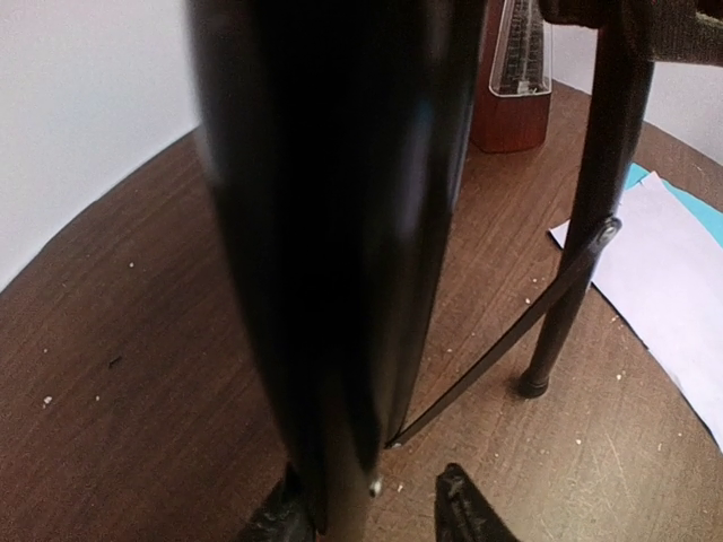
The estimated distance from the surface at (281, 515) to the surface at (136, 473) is twenty centimetres.
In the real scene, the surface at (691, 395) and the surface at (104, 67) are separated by sixty-three centimetres, point to point.
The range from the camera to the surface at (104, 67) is thirty centimetres.
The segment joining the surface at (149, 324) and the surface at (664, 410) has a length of thirty-nine centimetres.
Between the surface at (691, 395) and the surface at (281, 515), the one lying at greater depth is the surface at (691, 395).
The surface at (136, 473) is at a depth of nineteen centimetres.
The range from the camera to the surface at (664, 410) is twenty-one centimetres.
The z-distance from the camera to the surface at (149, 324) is twenty-six centimetres.
